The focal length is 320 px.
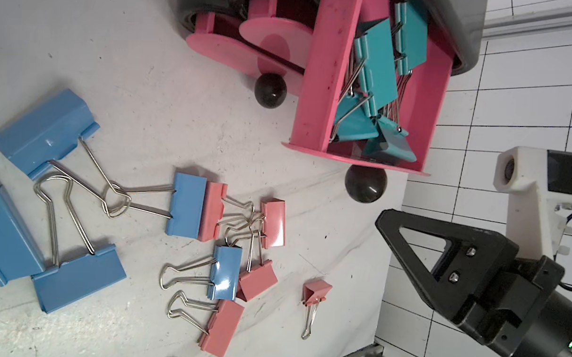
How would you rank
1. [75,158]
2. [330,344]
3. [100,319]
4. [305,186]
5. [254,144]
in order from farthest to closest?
1. [330,344]
2. [305,186]
3. [254,144]
4. [100,319]
5. [75,158]

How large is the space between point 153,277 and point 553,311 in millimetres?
290

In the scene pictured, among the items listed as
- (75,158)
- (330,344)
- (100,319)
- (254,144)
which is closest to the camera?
(75,158)

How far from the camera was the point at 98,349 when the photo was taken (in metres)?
0.231

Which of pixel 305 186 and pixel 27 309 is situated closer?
pixel 27 309

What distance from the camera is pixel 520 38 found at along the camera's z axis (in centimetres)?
74.8

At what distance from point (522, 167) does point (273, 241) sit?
0.772 feet

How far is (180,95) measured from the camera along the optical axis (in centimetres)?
26.4

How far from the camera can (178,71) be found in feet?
0.854

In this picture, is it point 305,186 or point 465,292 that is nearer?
point 465,292

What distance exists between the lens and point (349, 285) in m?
0.581

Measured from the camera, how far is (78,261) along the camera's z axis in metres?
0.205

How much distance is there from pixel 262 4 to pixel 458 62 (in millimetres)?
183

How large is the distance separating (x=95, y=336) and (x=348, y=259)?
0.418 m

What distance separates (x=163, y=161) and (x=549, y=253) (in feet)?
0.913

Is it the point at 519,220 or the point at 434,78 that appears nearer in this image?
the point at 519,220

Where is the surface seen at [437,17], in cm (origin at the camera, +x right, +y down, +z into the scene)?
(8.9, -9.0, 20.1)

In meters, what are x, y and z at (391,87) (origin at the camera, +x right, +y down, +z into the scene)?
(0.069, -0.057, 0.220)

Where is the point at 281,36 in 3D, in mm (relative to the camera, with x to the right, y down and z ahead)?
(-3, -88, 214)

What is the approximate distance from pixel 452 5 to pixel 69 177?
0.255 metres

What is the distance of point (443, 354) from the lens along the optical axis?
69.9 centimetres

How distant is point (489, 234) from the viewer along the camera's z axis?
0.228 meters

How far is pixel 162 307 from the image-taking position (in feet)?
0.896
